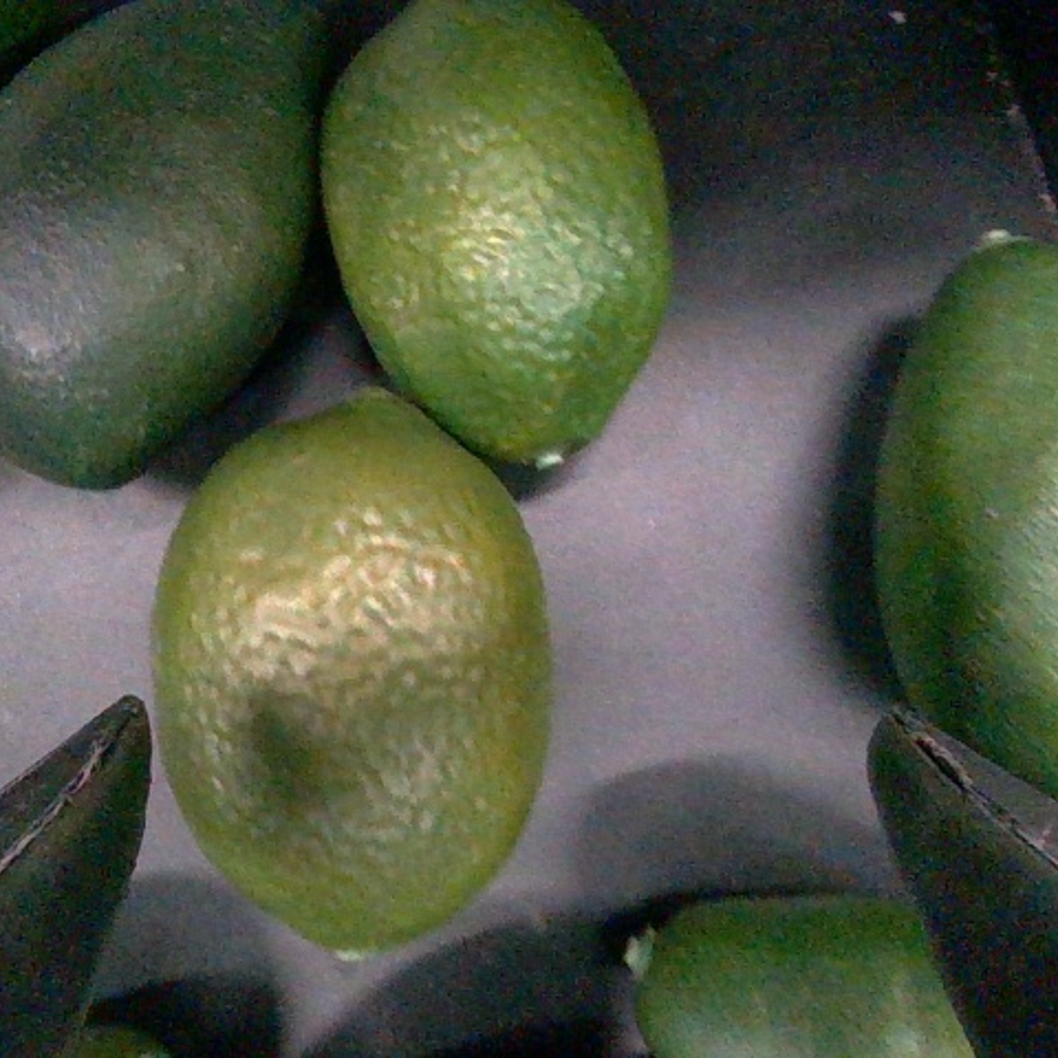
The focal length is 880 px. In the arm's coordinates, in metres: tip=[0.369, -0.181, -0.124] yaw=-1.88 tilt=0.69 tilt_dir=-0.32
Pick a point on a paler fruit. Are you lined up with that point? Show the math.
Paler fruit: at (349, 662)
Spot straight below the gripper: (487, 725)
Offset right in the picture ≈ -0.021 m
Offset up in the picture ≈ 0.009 m
Picture right, in the arm's axes = (cos(yaw), sin(yaw)) = (cos(-1.88), sin(-1.88)) = (-0.304, -0.953)
Picture up, in the arm's axes = (-sin(yaw), cos(yaw)) = (0.953, -0.304)
Move = offset right * picture right + offset up * picture up = -0.021 * (-0.304, -0.953) + 0.009 * (0.953, -0.304) = (0.015, 0.017) m
New position = tip + move = (0.369, -0.181) + (0.015, 0.017) = (0.384, -0.164) m
Length of the move = sqrt(0.015^2 + 0.017^2) = 0.023 m
Lined up (within 0.02 m)? 0.023 >= 0.02, so no
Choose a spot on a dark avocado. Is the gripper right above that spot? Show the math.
Dark avocado: at (117, 243)
Spot straight below the gripper: (487, 725)
Offset right in the picture ≈ -0.057 m
Offset up in the picture ≈ 0.071 m
Picture right, in the arm's axes = (cos(yaw), sin(yaw)) = (cos(-1.88), sin(-1.88)) = (-0.304, -0.953)
Picture up, in the arm's axes = (-sin(yaw), cos(yaw)) = (0.953, -0.304)
Move = offset right * picture right + offset up * picture up = -0.057 * (-0.304, -0.953) + 0.071 * (0.953, -0.304) = (0.085, 0.033) m
New position = tip + move = (0.369, -0.181) + (0.085, 0.033) = (0.454, -0.148) m
Length of the move = sqrt(0.085^2 + 0.033^2) = 0.091 m
Lined up (within 0.02 m)? 0.091 >= 0.02, so no
